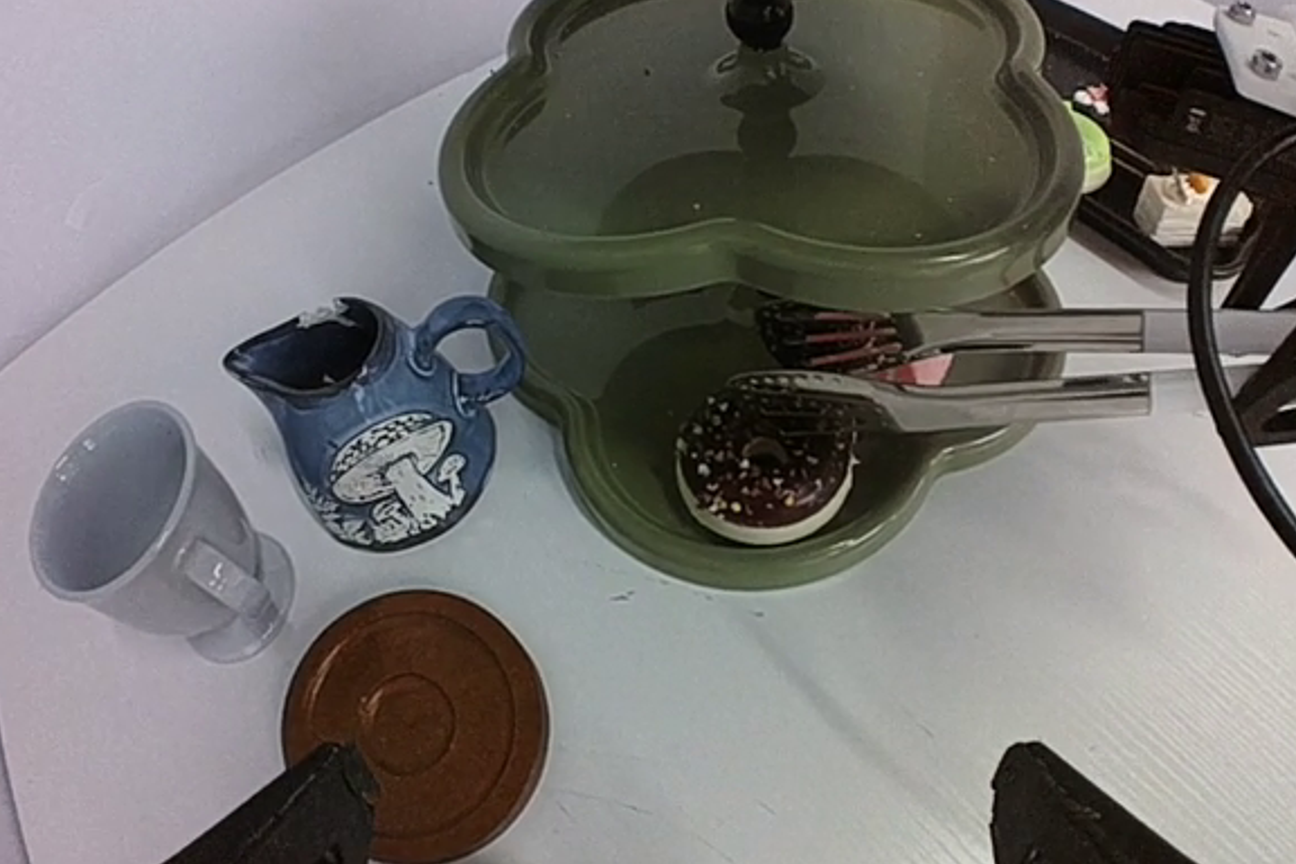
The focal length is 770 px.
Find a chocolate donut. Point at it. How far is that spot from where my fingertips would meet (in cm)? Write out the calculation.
Where the fingertips would meet: pixel (684, 796), depth: about 9.3 cm
Chocolate donut: pixel (761, 482), depth: about 28.6 cm
Ahead = object depth - fingertip depth = 28.6 - 9.3 = 19.3 cm
Right of the fingertips: about 2.9 cm
Down from the fingertips: about -2.2 cm
Distance = sqrt(ahead^2 + right^2 + down^2) = sqrt(19.3^2 + 2.9^2 + (-2.2)^2) = 19.6 cm
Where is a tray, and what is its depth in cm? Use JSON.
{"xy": [892, 160], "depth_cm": 23.2}
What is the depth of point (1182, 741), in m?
0.231
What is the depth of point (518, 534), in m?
0.314
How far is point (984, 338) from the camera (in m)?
0.235
